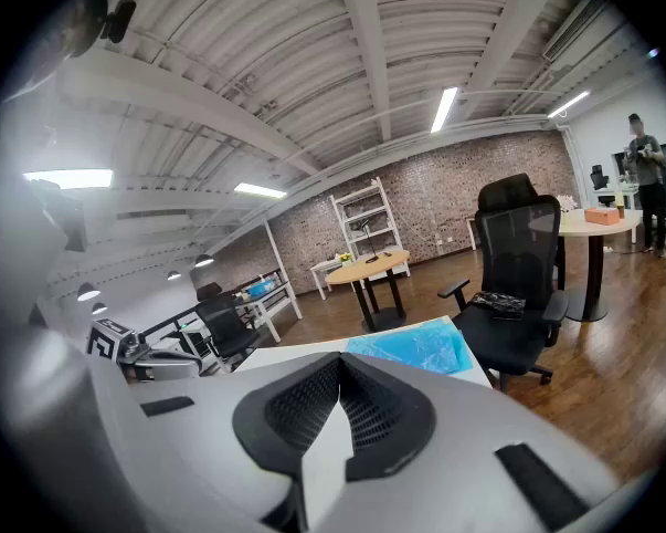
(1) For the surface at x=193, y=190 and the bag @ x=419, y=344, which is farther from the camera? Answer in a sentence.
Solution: The farther one is the surface at x=193, y=190.
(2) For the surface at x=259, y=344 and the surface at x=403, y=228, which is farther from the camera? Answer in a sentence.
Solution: The farther one is the surface at x=403, y=228.
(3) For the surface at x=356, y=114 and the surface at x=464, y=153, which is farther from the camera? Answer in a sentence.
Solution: The farther one is the surface at x=464, y=153.
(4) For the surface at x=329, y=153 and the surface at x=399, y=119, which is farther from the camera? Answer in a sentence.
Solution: The farther one is the surface at x=329, y=153.
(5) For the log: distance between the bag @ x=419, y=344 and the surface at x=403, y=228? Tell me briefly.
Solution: Straight line: 3.50 metres.
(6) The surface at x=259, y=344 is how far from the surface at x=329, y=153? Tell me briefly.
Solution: approx 3.99 metres
